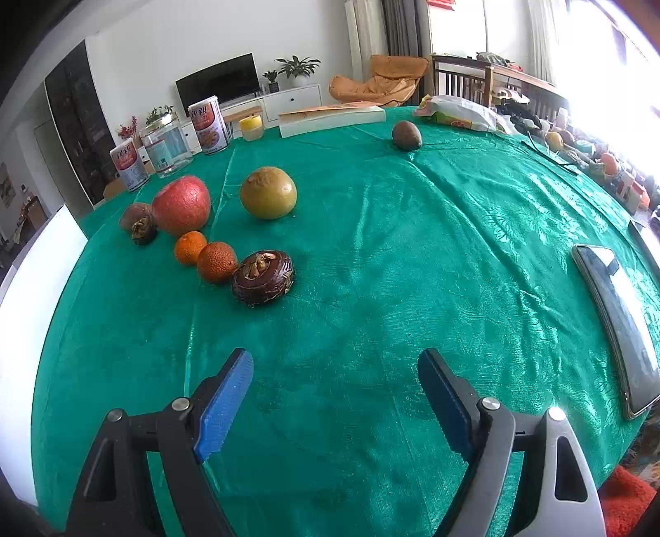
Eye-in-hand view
Operator: The dark fruit near (x=264, y=276): how wide (mm)? Number only.
Robot: 44
Operator: What's the length of the vector from the green cloth near (x=443, y=245) to the orange near (x=191, y=243) (mm)? Number only.
Robot: 211
Operator: Of the dark fruit near (x=264, y=276) and the green cloth near (x=443, y=245), which lies nearer to the camera?
Robot: dark fruit
Operator: please estimate depth for the orange near (x=191, y=243)
Answer in mm. Number only.
Robot: 197
